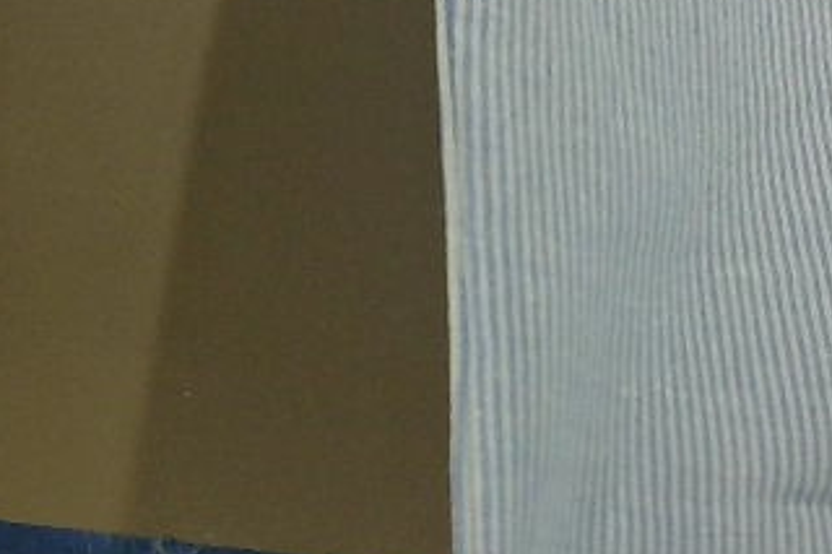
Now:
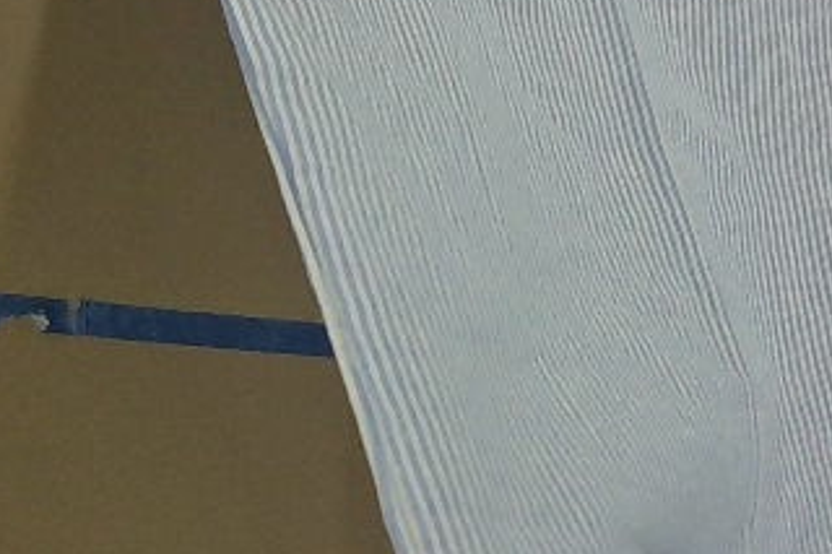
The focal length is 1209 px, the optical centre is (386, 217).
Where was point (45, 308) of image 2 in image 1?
out of view
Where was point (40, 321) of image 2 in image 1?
out of view
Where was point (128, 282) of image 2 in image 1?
[385, 537]
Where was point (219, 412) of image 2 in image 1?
out of view
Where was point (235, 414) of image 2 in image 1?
out of view
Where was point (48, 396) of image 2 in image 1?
out of view
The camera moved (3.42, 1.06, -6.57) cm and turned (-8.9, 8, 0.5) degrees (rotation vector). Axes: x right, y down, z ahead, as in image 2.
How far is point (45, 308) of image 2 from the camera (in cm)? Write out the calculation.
Match in image 1: out of view, so can't triangulate
Depth ≈ 33.3 cm
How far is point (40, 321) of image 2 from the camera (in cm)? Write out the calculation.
Match in image 1: out of view, so can't triangulate
Depth ≈ 33.2 cm
